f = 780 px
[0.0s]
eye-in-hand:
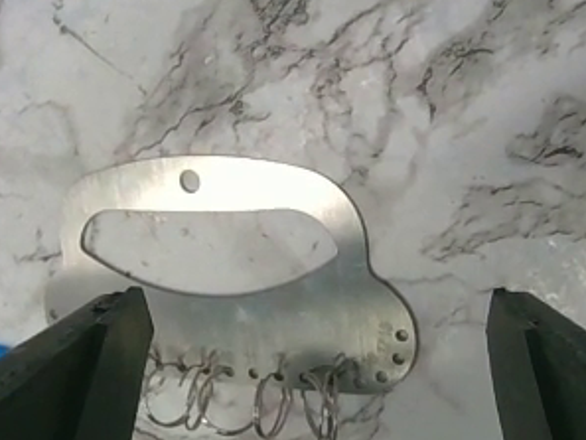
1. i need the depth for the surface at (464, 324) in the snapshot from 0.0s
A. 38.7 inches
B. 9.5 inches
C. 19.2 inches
B
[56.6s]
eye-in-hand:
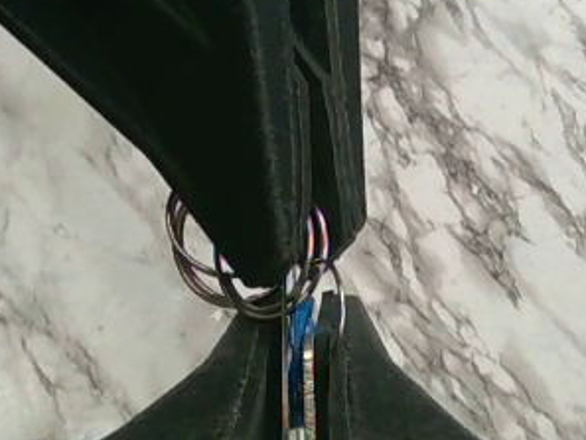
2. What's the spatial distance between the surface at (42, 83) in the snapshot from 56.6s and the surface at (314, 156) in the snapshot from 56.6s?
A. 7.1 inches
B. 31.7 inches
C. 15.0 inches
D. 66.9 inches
C
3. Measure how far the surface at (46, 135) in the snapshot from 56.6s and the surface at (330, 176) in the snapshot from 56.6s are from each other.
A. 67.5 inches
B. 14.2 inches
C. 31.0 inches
B
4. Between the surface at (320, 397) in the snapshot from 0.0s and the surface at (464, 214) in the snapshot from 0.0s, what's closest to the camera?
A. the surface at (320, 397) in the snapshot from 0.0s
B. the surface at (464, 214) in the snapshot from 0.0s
B
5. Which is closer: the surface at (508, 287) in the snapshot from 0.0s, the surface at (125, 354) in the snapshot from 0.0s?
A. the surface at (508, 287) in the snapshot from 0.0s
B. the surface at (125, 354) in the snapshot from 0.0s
B
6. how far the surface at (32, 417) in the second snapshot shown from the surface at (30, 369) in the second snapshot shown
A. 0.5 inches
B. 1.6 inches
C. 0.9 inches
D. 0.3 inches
C
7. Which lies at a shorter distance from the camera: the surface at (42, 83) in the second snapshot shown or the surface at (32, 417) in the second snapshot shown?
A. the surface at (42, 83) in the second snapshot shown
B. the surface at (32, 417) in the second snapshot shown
B
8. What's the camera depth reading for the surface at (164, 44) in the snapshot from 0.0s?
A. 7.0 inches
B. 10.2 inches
B
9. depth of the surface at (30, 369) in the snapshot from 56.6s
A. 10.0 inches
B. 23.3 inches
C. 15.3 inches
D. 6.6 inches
C
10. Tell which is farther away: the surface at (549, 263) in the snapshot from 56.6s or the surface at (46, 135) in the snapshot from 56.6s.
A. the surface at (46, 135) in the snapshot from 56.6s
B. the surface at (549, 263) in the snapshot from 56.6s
B
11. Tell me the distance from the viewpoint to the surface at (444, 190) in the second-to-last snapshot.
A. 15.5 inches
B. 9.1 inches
B
